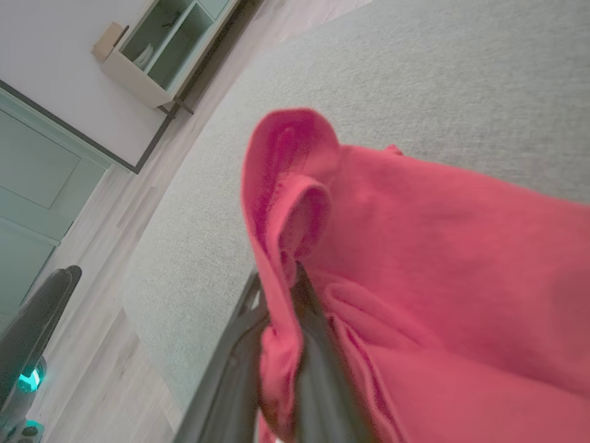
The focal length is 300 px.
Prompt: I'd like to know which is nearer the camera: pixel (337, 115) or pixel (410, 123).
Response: Pixel (410, 123).

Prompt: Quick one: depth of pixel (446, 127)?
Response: Approx. 19.4 cm.

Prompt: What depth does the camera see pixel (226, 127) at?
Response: Approx. 47.5 cm.

